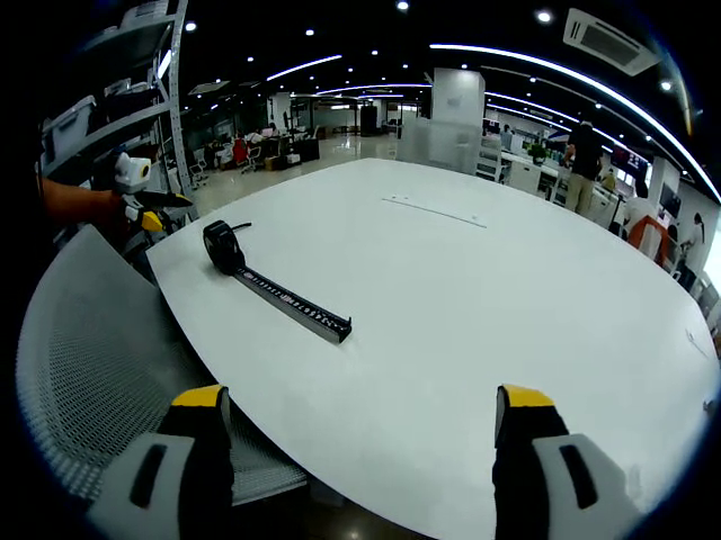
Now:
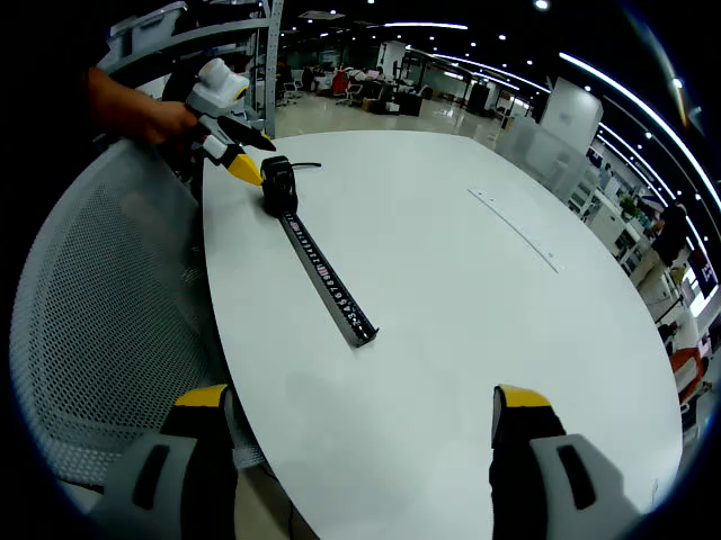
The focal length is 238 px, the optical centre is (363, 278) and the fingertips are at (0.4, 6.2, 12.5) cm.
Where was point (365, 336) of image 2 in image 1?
[342, 330]
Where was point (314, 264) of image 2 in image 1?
[277, 296]
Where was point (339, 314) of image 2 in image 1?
[313, 323]
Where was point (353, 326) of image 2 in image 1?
[329, 327]
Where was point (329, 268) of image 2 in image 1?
[290, 294]
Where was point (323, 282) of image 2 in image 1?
[291, 305]
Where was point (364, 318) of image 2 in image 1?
[335, 317]
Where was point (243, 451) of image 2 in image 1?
[279, 471]
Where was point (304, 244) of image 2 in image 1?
[263, 285]
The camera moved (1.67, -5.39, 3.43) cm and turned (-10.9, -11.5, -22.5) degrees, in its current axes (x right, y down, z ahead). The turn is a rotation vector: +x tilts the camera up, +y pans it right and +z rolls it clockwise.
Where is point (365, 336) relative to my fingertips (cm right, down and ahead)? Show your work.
Same point in image 1: (342, 330)
Lens distortion: small
With the camera's turn undone = (342, 330) rotated by (10.9, 11.5, 22.5) degrees = (380, 282)
Disparity in y = 282 − 336 = -54 px
Pixels from centre = 282 − 278 = 4 px
Depth = (focal length × move down − pixels from centre × move ahead) / disparity = (238 × (-5.39) − 4 × 3.43) / (-54) = (-1282.82 − 13.72) / (-54) = -1296.54 / (-54) = 24.0 cm
Right of the camera ≈ 0.2 cm
Down from the camera ≈ 6.0 cm
Offset = (right, down, depth) − fingertips = (0.2, 6.0, 24.0) − (0.4, 6.2, 12.5) = (-0.2, -0.2, 11.5) cm
If I closed now, would that point be between the fingertips? no
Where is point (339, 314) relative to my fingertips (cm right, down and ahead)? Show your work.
Same point in image 1: (313, 323)
Lens distortion: small
With the camera's turn undone = (313, 323) rotated by (10.9, 11.5, 22.5) degrees = (357, 265)
Disparity in y = 265 − 314 = -49 px
Pixels from centre = 265 − 278 = -13 px
Depth = (focal length × move down − pixels from centre × move ahead) / disparity = (238 × (-5.39) − (-13) × 3.43) / (-49) = (-1282.82 − (-44.59)) / (-49) = -1238.23 / (-49) = 25.3 cm
Right of the camera = (x − centre x) × depth / focal length = (339 − 363) × 25.3 / 238 = -2.6 cm
Down from the camera = (y − centre y) × depth / focal length = (314 − 278) × 25.3 / 238 = 3.8 cm
Offset = (right, down, depth) − fingertips = (-2.6, 3.8, 25.3) − (0.4, 6.2, 12.5) = (-3.0, -2.4, 12.8) cm
If I closed now, would that point be between the fingertips? no
